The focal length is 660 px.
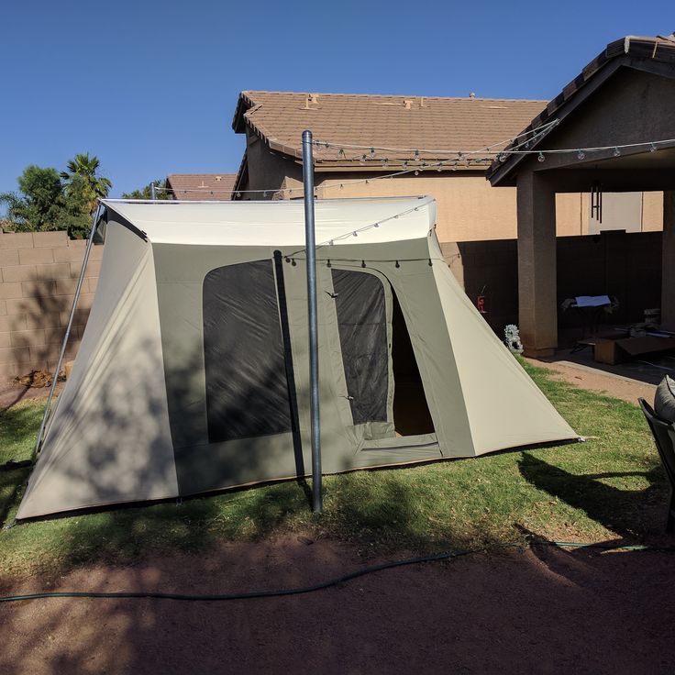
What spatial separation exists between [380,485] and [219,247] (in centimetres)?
220

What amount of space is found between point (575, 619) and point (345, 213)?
3.50 m

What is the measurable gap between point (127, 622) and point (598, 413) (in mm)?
5140

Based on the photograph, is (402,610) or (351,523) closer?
(402,610)

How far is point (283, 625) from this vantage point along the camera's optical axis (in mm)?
3352

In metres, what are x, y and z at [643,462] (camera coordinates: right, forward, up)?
(2.45, 5.30, -1.00)

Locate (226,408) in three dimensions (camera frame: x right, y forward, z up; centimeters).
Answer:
(-83, 496, -53)

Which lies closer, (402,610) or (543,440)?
(402,610)

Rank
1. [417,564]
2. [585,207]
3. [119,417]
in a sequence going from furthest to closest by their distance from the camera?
[585,207]
[119,417]
[417,564]

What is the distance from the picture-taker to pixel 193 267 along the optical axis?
5.05 metres

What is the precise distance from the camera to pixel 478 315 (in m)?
5.73

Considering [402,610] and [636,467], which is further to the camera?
[636,467]

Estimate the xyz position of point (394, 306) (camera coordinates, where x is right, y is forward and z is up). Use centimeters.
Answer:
(57, 662, 31)

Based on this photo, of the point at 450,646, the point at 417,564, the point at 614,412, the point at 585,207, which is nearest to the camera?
the point at 450,646

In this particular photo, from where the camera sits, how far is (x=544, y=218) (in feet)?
32.2

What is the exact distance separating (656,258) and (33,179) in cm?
2432

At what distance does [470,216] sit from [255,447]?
9.71m

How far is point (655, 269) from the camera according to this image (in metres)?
12.8

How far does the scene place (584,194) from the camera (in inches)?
579

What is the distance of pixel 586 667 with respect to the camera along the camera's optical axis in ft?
9.68

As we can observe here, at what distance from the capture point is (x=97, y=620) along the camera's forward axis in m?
3.42

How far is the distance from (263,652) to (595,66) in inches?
286

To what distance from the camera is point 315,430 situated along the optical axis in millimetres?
4473
